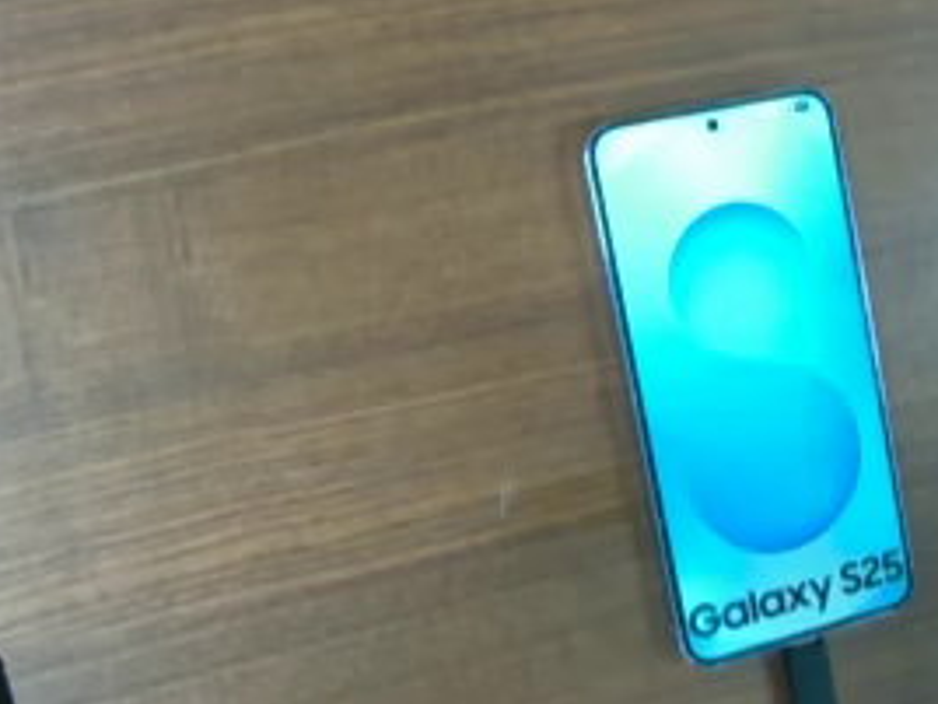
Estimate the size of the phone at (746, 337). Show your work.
Real span ≈ 14.6 cm
Endpoints: (703, 105), (803, 639)
Span in pixels = √((803 - 703)² + (639 - 105)²) = 543 px
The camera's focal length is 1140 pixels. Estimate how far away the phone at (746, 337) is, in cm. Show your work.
Depth = focal length · real span / span in pixels = 1140 · 14.6 / 543 = 30.7 cm
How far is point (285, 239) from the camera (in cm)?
28.1
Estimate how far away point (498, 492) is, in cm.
29.5
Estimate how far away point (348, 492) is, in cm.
28.5
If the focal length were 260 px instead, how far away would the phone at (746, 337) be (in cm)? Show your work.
Depth = focal length · real span / span in pixels = 260 · 14.6 / 543 = 7.0 cm
